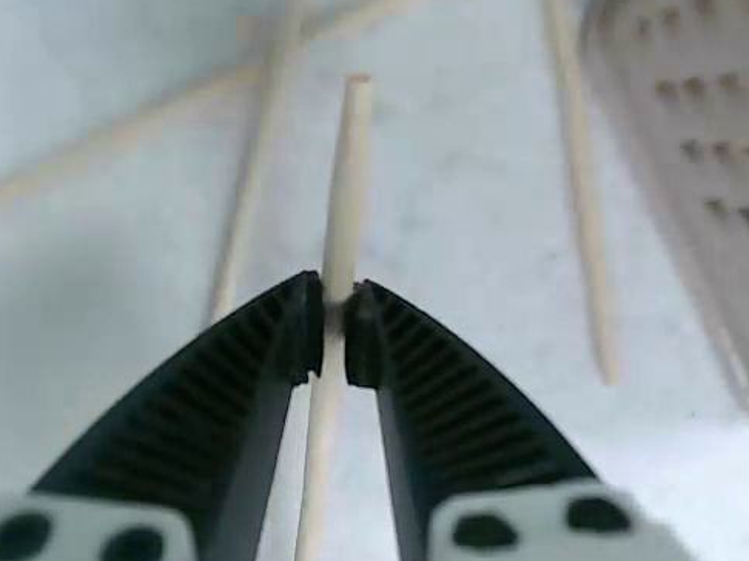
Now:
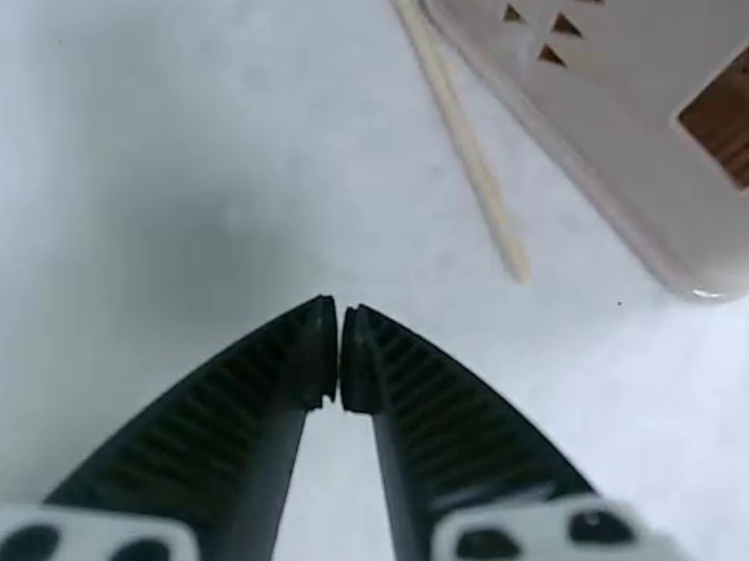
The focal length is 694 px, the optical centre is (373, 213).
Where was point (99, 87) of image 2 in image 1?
[203, 101]
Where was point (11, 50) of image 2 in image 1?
[105, 38]
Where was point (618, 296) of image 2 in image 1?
[696, 407]
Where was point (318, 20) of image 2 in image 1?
[456, 54]
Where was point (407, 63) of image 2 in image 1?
[546, 125]
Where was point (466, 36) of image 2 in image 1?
[621, 110]
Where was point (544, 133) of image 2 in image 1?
[675, 236]
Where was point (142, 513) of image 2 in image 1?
on the gripper
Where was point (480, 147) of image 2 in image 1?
[602, 236]
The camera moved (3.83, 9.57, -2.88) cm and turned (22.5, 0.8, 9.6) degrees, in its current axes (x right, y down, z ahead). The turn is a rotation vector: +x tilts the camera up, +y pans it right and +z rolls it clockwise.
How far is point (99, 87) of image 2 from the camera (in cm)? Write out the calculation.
Match in image 1: (203, 101)
Lens distortion: small
Without the rotation = (203, 101) rotated by (-22.5, -0.8, -9.6) degrees = (195, 408)
Parallax in y = 408 - 87 = 321 px
Pixels from centre = 408 - 213 = 195 px
Depth = (focal length * move down - pixels from centre * move ahead) / parallax = (694 * 9.57 - 195 * (-2.88)) / 321 = (6641.58 - (-561.6)) / 321 = 7203.18 / 321 = 22.4 cm
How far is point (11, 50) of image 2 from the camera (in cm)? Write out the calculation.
Match in image 1: (105, 38)
Lens distortion: small
Without the rotation = (105, 38) rotated by (-22.5, -0.8, -9.6) degrees = (93, 361)
Parallax in y = 361 - 50 = 311 px
Pixels from centre = 361 - 213 = 148 px
Depth = (focal length * move down - pixels from centre * move ahead) / parallax = (694 * 9.57 - 148 * (-2.88)) / 311 = (6641.58 - (-426.24)) / 311 = 7067.82 / 311 = 22.7 cm
